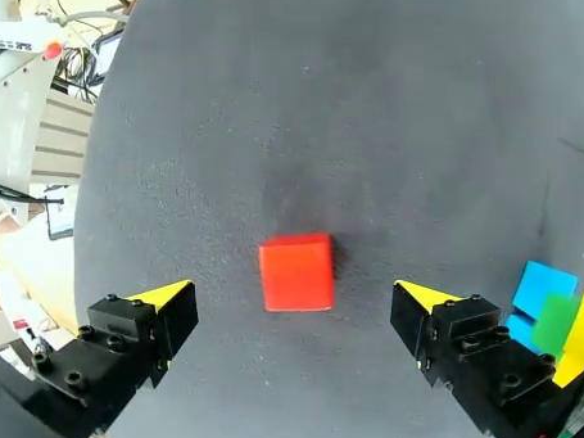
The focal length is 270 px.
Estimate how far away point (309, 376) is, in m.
0.134
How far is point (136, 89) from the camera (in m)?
0.153
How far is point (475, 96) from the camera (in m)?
0.126
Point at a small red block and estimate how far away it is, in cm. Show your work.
Position in the image: (297, 262)
Endpoints: (261, 273), (332, 271)
Size in the image = sqrt((332 - 261)^2 + (273 - 271)^2) = 71 px
Real size ≈ 2.9 cm
Depth = focal length * real size / size in the image = 270 * 2.9 / 71 = 11.0 cm
